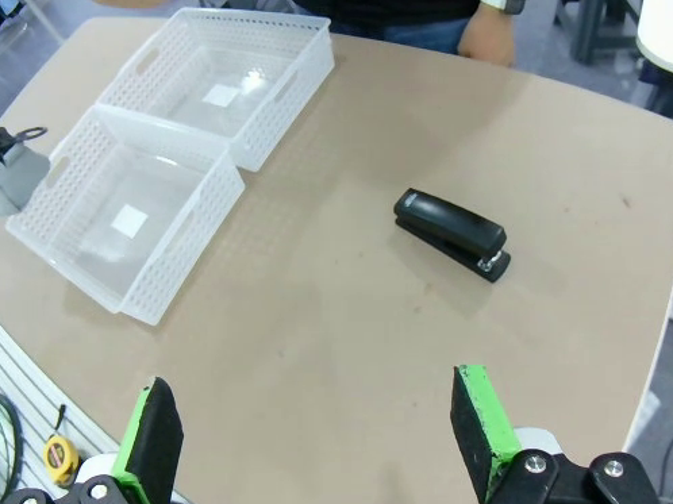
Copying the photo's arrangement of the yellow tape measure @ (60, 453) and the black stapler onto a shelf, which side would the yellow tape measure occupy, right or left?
left
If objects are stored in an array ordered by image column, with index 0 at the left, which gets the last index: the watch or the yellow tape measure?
the watch
